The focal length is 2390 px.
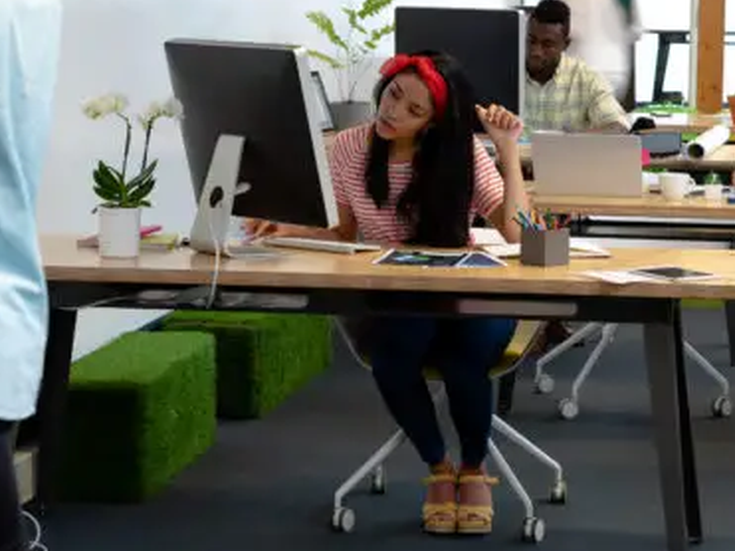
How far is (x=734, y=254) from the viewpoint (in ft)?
21.3

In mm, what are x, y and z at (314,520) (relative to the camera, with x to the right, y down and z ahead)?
(-154, 705, 6871)

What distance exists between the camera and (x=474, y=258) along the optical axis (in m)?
6.14

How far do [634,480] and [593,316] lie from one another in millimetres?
1787

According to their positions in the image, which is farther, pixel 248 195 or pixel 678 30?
pixel 678 30

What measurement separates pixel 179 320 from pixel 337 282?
2.84 m

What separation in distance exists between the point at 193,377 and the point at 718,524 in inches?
68.3

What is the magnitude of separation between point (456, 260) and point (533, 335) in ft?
3.08

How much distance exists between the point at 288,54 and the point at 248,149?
373 millimetres

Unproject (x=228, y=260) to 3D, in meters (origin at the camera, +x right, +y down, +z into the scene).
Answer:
(-0.35, -0.04, 6.07)

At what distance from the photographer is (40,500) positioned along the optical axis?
6635 millimetres

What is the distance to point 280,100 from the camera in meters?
5.96

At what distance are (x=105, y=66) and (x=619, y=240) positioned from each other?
6.06 feet

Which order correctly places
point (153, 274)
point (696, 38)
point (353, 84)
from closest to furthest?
1. point (153, 274)
2. point (353, 84)
3. point (696, 38)

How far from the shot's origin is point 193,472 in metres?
7.52

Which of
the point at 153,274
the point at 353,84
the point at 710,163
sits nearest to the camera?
the point at 153,274

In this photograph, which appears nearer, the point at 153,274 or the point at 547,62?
the point at 153,274

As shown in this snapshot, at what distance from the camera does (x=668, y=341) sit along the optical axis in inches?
233

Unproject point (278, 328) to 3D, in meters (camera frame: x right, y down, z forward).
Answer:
(-0.33, 0.19, 8.77)

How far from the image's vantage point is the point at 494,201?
662 centimetres

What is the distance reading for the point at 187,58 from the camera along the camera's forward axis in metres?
6.05

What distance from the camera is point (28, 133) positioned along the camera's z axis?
129 inches
